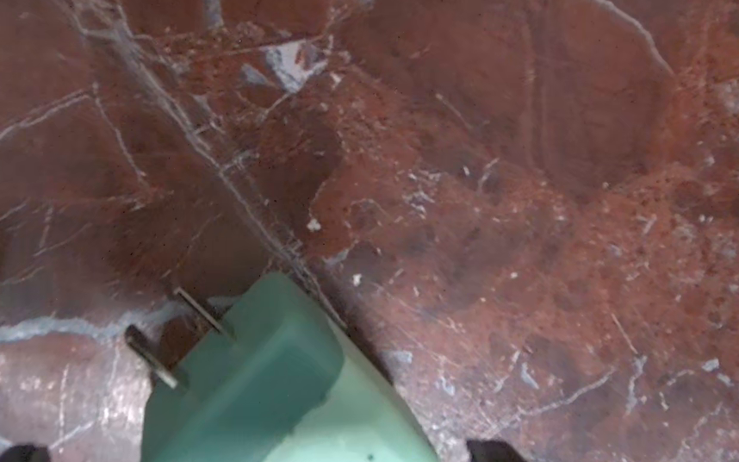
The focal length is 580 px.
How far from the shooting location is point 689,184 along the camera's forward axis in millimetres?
152

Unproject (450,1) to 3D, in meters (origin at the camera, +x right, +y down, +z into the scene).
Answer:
(0.017, -0.045, 0.122)

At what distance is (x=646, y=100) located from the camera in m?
0.143

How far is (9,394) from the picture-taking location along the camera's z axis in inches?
4.59

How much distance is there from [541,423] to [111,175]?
116mm

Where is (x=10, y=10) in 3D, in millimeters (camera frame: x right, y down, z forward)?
(-68, -39, 96)

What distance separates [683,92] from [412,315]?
0.254ft

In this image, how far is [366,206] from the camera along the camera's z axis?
0.424 ft

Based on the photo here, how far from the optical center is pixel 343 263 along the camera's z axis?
13.1 centimetres

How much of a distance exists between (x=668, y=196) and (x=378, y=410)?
8.6cm

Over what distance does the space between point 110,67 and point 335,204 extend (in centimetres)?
5.4

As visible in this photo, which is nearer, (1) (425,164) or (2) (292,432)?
(2) (292,432)

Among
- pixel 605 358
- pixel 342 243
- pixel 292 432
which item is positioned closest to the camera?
pixel 292 432

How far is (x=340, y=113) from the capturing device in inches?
4.80

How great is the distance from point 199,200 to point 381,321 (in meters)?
0.049

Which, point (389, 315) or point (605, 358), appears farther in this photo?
point (605, 358)

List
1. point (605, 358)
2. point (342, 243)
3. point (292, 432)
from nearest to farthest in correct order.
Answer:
1. point (292, 432)
2. point (342, 243)
3. point (605, 358)

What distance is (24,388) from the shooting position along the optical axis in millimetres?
117

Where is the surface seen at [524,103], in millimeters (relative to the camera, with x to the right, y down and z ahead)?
(33, -27, 134)

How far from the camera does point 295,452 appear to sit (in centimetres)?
11.0

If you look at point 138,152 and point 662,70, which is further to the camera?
point 662,70

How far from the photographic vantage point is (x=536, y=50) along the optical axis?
0.131 metres

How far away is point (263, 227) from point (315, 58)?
35 millimetres
